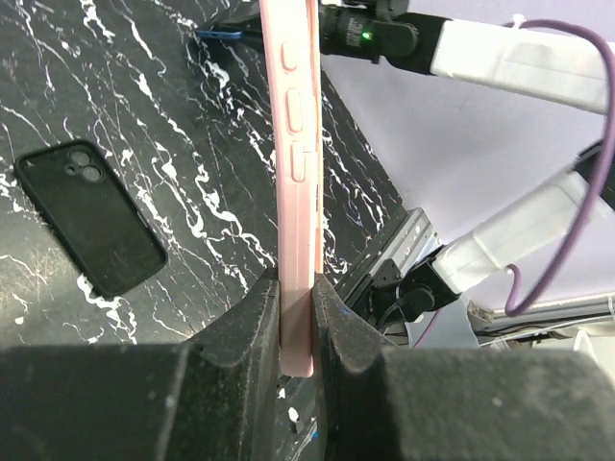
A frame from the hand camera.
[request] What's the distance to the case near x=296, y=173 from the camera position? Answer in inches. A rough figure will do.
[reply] 4 inches.
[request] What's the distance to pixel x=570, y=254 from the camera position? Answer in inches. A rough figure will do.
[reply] 26 inches.
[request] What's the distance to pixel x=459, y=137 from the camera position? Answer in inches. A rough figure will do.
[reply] 27 inches.
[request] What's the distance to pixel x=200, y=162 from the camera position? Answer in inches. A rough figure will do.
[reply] 18 inches.
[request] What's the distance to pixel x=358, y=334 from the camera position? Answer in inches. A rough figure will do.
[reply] 3 inches.
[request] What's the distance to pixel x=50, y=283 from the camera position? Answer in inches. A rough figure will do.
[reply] 13 inches.
